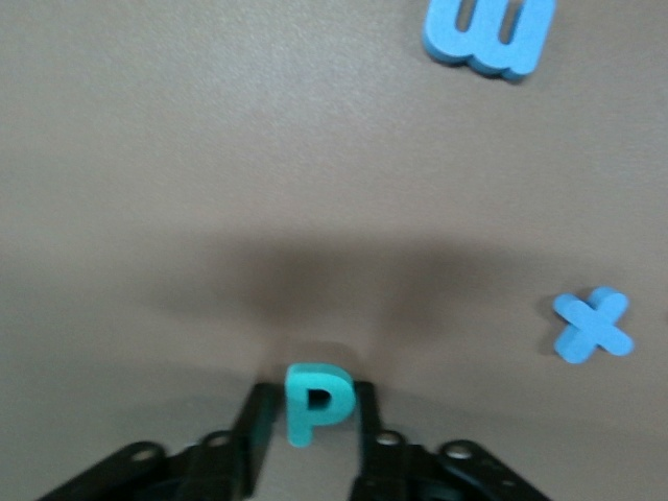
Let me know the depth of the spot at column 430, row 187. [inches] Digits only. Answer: 5.4
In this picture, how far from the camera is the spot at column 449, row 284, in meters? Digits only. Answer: 0.145
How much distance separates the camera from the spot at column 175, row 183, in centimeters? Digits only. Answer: 13.8
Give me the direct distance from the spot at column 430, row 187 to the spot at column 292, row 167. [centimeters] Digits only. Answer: 4.7
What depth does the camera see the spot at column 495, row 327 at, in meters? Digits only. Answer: 0.148
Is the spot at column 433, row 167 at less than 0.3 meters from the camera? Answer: Yes.
